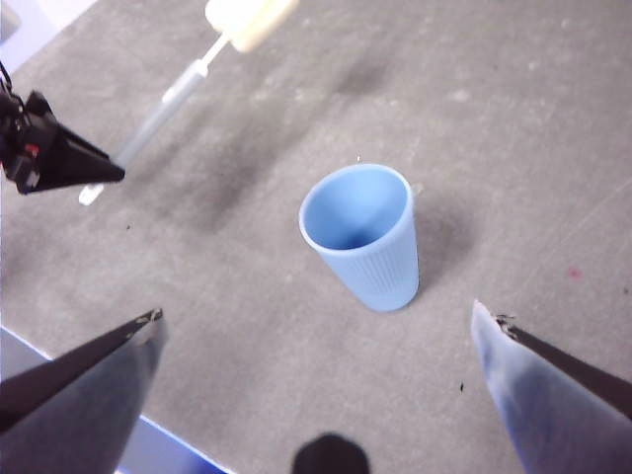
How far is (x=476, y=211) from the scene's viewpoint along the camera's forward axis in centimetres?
40.5

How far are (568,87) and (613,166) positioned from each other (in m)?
0.109

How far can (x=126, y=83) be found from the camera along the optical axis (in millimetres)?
661

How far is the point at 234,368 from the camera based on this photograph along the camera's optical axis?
380 mm

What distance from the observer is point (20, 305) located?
47.3 centimetres

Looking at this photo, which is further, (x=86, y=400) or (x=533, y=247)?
(x=533, y=247)

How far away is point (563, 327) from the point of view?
1.092 feet

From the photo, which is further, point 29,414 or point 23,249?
point 23,249

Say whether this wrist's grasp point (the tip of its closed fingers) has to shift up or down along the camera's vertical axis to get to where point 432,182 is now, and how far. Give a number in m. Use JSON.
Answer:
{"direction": "up", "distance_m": 0.078}

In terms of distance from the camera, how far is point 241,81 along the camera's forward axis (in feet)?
1.965

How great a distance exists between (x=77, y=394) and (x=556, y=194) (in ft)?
1.319

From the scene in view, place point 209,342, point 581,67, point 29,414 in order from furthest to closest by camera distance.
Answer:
1. point 581,67
2. point 209,342
3. point 29,414

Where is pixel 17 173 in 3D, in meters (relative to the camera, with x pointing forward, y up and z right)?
(0.333, 0.047, -0.229)

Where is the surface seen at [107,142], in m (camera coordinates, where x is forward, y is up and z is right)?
(0.592, 0.123, -0.287)

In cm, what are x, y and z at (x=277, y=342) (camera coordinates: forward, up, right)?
(38.4, -9.2, -4.0)

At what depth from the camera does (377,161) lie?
1.531 ft

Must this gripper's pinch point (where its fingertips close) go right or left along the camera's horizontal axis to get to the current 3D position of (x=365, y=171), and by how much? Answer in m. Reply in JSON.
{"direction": "right", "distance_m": 0.030}

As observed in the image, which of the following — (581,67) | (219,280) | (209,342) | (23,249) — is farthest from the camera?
(23,249)

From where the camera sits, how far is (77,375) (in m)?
0.088

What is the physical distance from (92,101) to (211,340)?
1.495 feet

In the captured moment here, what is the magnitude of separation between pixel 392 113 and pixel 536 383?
43.4 cm

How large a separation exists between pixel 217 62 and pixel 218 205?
263 mm

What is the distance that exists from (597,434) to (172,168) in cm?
52.3

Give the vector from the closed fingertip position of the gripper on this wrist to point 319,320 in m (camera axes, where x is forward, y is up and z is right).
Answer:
(0.252, -0.048, -0.004)

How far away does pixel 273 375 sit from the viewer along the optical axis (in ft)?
1.210

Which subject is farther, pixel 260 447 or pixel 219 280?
pixel 219 280

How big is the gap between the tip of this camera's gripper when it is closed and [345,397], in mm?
234
